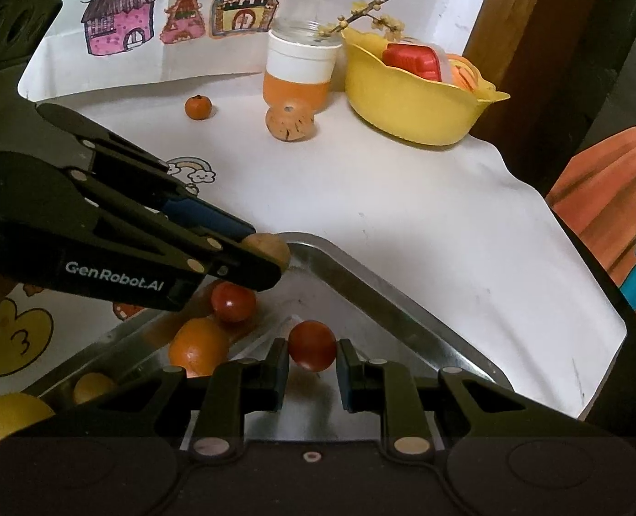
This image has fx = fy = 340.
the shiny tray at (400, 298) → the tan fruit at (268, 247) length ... 8.8 cm
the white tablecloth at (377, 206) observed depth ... 29.4 cm
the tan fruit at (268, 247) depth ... 17.6 cm
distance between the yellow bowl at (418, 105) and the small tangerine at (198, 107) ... 22.9 cm
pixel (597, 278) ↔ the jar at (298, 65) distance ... 64.9 cm
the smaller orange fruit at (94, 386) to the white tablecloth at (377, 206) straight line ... 25.1 cm
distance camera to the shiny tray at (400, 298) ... 20.8 cm
